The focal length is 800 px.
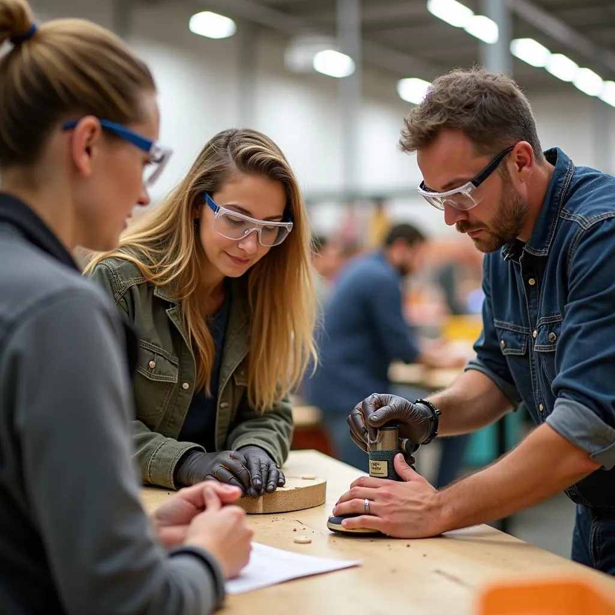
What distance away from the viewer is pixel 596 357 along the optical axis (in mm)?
1583

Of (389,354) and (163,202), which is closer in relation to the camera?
(163,202)

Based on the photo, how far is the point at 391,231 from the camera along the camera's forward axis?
17.3 ft

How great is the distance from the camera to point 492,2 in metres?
7.28

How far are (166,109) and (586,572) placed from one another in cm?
847

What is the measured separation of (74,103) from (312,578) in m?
0.87

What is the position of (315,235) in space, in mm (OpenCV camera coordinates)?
(60, -530, 5879)

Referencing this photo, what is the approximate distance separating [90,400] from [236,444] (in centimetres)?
119

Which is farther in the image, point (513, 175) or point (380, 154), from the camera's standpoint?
point (380, 154)

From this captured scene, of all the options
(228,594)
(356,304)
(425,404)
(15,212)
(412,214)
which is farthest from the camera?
(412,214)

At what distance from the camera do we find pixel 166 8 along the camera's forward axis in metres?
9.11

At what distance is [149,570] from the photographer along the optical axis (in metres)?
0.96

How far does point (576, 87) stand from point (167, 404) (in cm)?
696

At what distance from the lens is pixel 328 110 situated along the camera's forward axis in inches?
369

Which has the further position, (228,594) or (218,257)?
(218,257)

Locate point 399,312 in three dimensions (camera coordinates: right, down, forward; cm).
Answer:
(56, 3, 482)

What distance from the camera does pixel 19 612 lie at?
3.14 ft

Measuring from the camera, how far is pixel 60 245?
1074 millimetres

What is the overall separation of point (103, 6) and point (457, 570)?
329 inches

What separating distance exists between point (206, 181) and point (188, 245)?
176 mm

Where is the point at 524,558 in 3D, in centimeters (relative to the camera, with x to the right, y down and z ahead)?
(42, 48, 154)

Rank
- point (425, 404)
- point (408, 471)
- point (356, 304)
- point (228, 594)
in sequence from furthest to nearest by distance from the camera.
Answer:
point (356, 304) → point (425, 404) → point (408, 471) → point (228, 594)

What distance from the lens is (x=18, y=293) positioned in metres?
0.93
